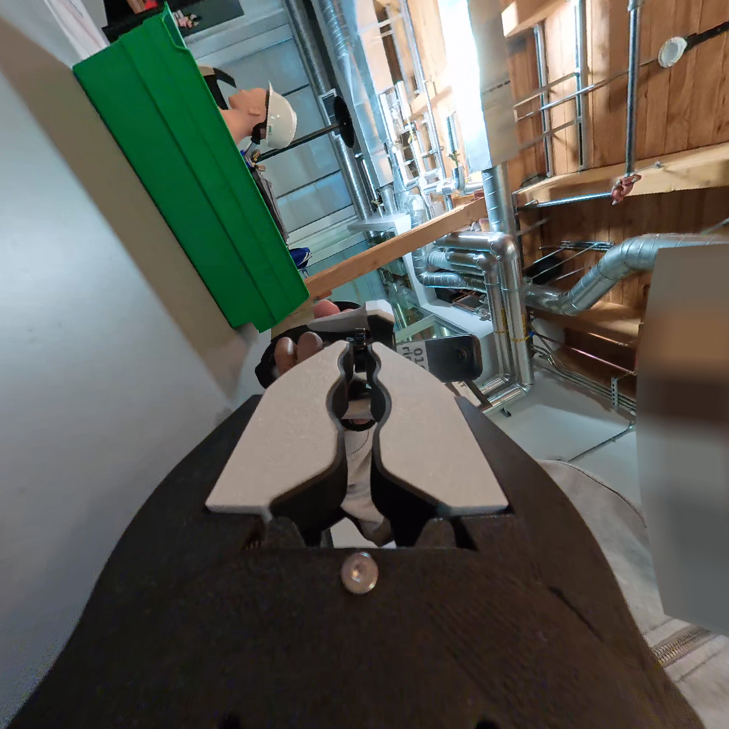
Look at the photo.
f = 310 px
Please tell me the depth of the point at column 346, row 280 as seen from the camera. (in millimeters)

The camera is 2980 mm from the point at column 346, row 280.

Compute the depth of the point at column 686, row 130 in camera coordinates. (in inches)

Somewhere near 76.5 in.

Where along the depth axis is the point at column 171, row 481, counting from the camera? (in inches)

Maybe 2.7 in.

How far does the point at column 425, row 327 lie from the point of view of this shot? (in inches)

Estimated at 173.0 in.

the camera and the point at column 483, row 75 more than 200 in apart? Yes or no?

no

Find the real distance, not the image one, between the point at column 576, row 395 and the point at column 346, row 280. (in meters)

They're about 2.582 m apart.

